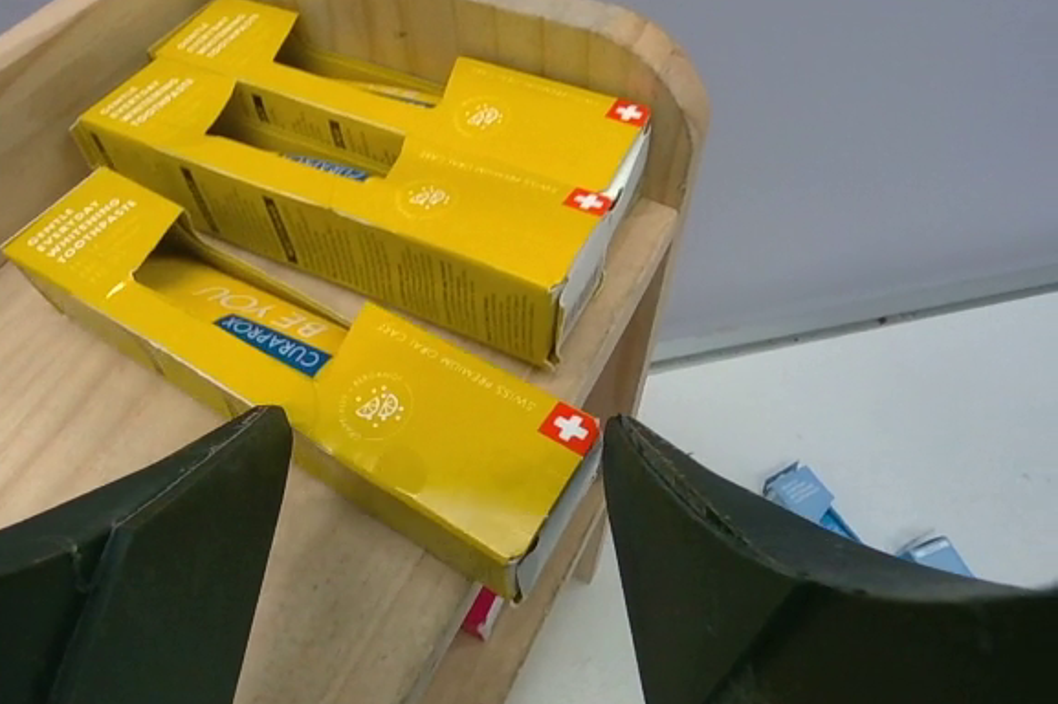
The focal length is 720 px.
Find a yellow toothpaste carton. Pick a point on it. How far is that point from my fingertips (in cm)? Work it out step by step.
Where the fingertips would meet: at (443, 430), depth ≈ 14.9 cm
Yellow toothpaste carton: at (484, 248), depth ≈ 17.1 cm
Ahead = object depth − fingertip depth = 17.1 − 14.9 = 2.2 cm
Right of the fingertips ≈ 0.9 cm
Down from the fingertips ≈ -4.1 cm
Total distance = √(ahead² + right² + down²) = √(2.2² + 0.9² + (-4.1)²) = 4.7 cm
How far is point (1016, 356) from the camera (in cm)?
66.3
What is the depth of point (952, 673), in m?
0.047
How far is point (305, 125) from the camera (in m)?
0.219
